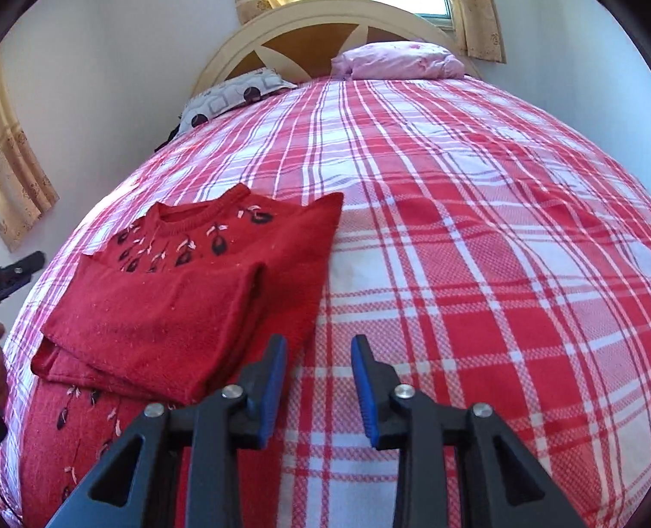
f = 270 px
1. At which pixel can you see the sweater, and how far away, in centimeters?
(186, 283), 18.1 cm
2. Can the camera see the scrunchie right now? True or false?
false
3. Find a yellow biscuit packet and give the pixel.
I can't find the yellow biscuit packet in this picture.
